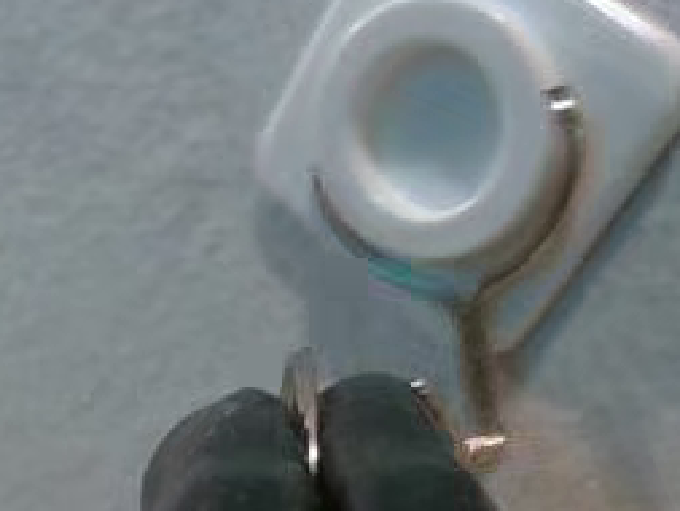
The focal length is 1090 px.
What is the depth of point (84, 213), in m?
0.167
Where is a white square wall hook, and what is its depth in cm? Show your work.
Pixel: (420, 143)
Endpoints: (318, 21), (618, 211)
Span in pixels = sqrt((618 - 318)^2 + (211 - 21)^2) = 355 px
Real span: about 4.2 cm
Distance from the camera = focal length * real span / span in pixels = 1090 * 4.2 / 355 = 12.9 cm
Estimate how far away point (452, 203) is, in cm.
12.1
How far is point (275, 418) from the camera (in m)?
0.104
